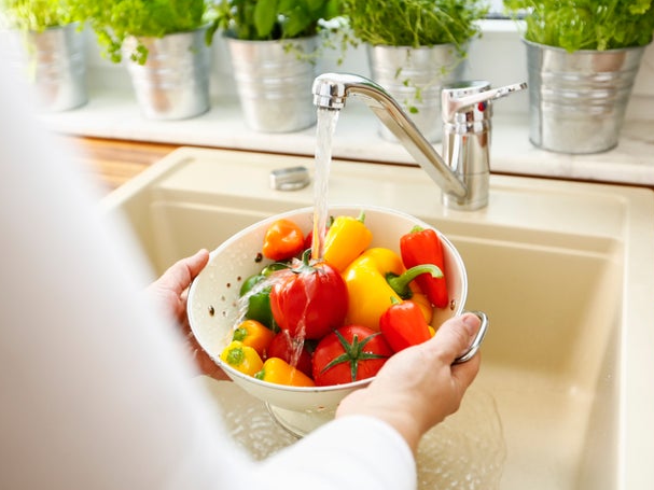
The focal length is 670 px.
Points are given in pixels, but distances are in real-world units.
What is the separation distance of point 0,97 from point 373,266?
0.57 metres

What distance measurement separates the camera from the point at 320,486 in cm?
34

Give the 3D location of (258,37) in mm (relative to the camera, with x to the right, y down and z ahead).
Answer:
(-108, -325, 1053)

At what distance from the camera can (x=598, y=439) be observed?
2.16 feet

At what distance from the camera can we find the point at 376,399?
19.7 inches

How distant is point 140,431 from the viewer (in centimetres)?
25

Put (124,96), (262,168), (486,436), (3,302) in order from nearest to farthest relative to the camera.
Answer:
(3,302) → (486,436) → (262,168) → (124,96)

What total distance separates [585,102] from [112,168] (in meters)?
0.73

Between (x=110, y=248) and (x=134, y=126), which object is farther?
(x=134, y=126)

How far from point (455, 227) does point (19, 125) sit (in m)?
0.72

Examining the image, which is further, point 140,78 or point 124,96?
point 124,96

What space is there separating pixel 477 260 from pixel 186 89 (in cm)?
61

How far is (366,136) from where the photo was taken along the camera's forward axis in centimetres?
110

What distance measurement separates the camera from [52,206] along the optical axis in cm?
23

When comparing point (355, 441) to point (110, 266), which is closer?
point (110, 266)

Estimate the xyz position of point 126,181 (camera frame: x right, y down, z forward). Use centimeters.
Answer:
(-31, -10, 105)

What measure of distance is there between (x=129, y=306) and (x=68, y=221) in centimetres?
4

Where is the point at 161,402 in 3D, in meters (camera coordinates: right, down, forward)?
(-0.06, 0.06, 0.26)

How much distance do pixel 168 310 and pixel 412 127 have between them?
13.3 inches

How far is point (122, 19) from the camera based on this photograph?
1.03m

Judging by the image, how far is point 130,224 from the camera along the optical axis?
39.8 inches

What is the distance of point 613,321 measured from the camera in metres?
0.76

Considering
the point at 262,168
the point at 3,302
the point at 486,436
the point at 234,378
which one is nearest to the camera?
the point at 3,302
